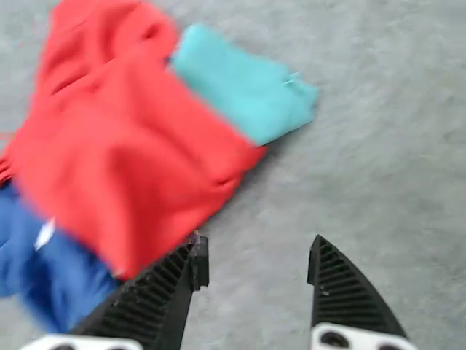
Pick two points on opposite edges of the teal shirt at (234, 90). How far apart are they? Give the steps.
Real size ≈ 5.3 cm
Endpoints: (217, 112), (262, 57)
Size in the image = √((262 − 217)² + (112 − 57)²) = 71 px
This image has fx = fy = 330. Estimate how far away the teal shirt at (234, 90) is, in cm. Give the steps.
Distance = focal length × real size / size in the image = 330 × 5.3 / 71 = 24.6 cm
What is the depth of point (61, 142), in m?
0.220
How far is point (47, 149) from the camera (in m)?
0.223
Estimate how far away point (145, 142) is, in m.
0.216
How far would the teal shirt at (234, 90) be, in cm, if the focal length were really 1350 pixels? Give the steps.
Distance = focal length × real size / size in the image = 1350 × 5.3 / 71 = 100.8 cm
